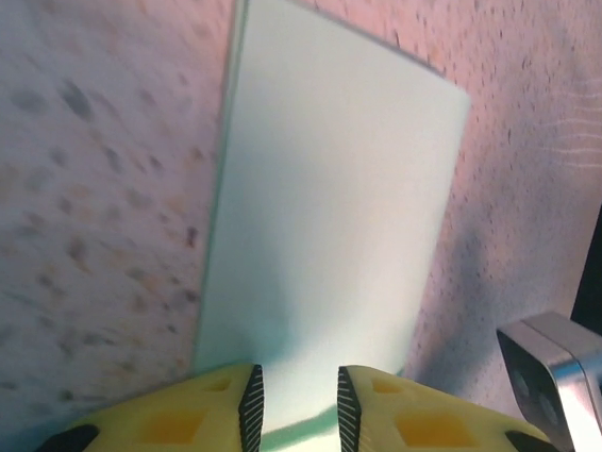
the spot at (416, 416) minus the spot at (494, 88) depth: -10 centimetres
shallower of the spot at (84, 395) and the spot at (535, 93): the spot at (84, 395)
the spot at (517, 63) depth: 18 centimetres
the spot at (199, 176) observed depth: 7 centimetres
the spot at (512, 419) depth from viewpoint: 6 centimetres
